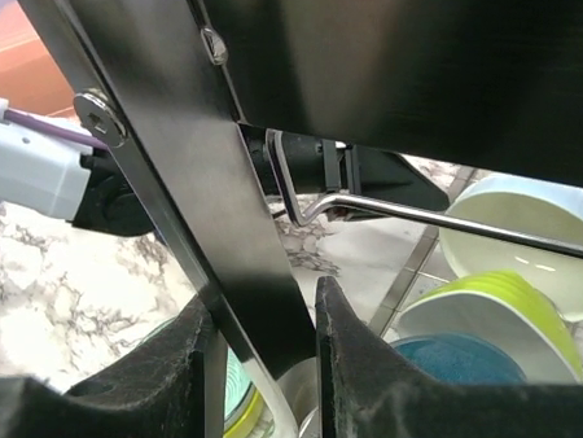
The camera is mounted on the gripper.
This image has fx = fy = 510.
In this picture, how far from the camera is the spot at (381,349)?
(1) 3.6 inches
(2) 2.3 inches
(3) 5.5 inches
(1) 3.6 inches
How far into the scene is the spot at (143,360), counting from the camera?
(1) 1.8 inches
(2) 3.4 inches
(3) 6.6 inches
(2) 3.4 inches
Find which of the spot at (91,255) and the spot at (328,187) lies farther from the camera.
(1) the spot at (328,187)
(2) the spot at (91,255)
(2) the spot at (91,255)
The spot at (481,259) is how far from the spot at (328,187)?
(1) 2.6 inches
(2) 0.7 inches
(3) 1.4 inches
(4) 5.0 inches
(4) 5.0 inches
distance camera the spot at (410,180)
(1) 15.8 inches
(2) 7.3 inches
(1) 15.8 inches
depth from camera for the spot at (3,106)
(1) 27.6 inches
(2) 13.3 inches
(2) 13.3 inches
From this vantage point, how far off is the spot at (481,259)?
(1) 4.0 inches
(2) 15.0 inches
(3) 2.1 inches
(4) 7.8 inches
(2) 15.0 inches
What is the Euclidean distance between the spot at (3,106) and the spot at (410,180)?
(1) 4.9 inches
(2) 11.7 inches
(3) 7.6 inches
(2) 11.7 inches
